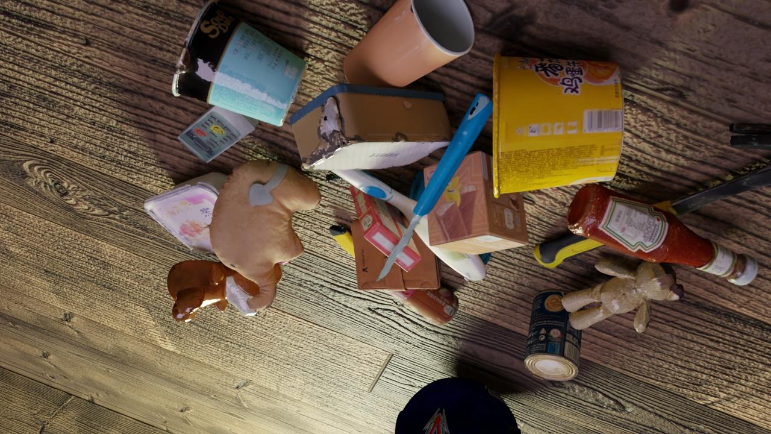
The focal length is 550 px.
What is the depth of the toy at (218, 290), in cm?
93.5
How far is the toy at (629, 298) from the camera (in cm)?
72.6
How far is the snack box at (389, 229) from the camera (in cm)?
70.0
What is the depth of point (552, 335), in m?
0.77
